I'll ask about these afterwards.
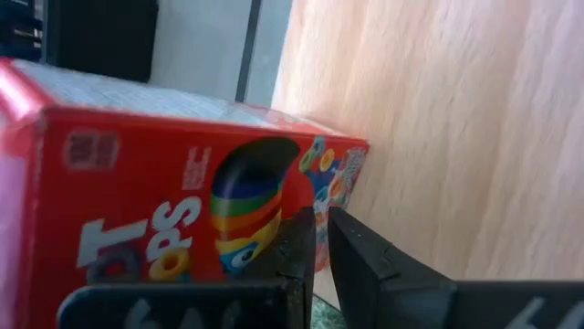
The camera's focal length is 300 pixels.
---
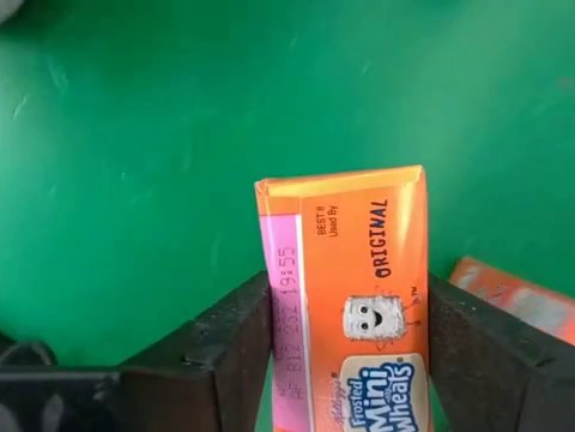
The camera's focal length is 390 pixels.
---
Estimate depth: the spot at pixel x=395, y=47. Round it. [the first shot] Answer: The spot at pixel x=395, y=47 appears at a camera distance of 5 inches.
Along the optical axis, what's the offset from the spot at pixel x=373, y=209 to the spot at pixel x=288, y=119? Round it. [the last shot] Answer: The depth offset of the spot at pixel x=288, y=119 relative to the spot at pixel x=373, y=209 is 6 inches.
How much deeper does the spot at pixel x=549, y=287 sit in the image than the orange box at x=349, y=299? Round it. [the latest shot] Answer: Subtracting the depth of the orange box at x=349, y=299 from that of the spot at pixel x=549, y=287 gives 6 inches.
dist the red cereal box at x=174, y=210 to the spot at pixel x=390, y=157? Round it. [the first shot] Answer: The estimated distance from the spot at pixel x=390, y=157 to the red cereal box at x=174, y=210 is 4 inches.
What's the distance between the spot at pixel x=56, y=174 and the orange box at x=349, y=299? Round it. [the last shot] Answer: The distance of the spot at pixel x=56, y=174 from the orange box at x=349, y=299 is about 9 inches.
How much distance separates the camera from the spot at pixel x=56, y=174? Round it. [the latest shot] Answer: The spot at pixel x=56, y=174 appears at a camera distance of 10 inches.
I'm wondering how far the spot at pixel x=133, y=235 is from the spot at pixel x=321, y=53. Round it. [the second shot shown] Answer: The distance separating the spot at pixel x=321, y=53 and the spot at pixel x=133, y=235 is roughly 7 inches.
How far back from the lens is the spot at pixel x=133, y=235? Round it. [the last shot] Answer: The camera depth at the spot at pixel x=133, y=235 is 10 inches.
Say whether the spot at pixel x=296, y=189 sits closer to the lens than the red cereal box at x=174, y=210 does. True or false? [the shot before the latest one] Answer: False
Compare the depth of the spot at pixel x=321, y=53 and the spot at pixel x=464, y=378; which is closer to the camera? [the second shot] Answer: In the depth comparison of the spot at pixel x=321, y=53 and the spot at pixel x=464, y=378, the closer one is the spot at pixel x=464, y=378.
